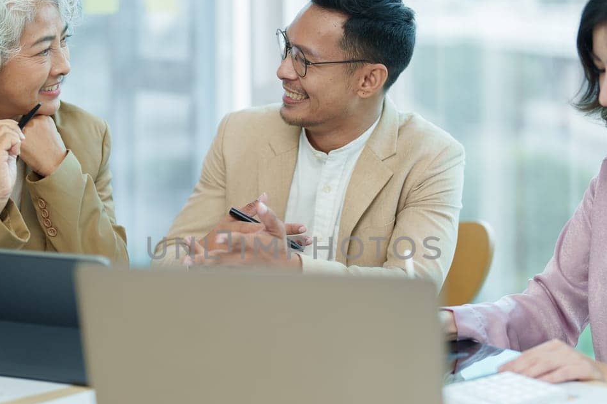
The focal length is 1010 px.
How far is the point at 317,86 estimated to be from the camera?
220 centimetres

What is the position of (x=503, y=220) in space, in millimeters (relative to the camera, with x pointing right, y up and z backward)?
(624, -59, -3164)

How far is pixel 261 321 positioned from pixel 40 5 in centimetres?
138

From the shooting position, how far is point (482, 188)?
3.21 metres

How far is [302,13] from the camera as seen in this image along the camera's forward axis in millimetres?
2264

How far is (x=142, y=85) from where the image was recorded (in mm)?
3767

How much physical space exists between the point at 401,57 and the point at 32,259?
1.22 m

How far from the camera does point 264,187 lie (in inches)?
89.2

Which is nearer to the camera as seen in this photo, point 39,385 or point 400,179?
point 39,385

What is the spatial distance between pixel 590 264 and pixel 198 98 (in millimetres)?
2385

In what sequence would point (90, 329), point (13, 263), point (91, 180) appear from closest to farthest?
point (90, 329) < point (13, 263) < point (91, 180)

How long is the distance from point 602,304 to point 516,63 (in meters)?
1.47

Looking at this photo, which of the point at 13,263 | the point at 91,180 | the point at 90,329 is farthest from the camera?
the point at 91,180

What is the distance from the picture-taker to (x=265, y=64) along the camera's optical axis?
3.86 m

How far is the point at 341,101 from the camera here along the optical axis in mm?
2208

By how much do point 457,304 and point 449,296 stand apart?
0.13 feet

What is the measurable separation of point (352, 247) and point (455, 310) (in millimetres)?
580

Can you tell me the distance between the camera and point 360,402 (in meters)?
0.95

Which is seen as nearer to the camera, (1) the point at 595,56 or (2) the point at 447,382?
(2) the point at 447,382

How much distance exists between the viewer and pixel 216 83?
12.8 feet

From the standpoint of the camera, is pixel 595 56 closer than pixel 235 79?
Yes

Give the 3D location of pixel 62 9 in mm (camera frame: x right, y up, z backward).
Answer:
(-513, 410, -2164)

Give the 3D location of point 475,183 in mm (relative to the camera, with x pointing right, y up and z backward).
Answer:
(550, 60, -3239)
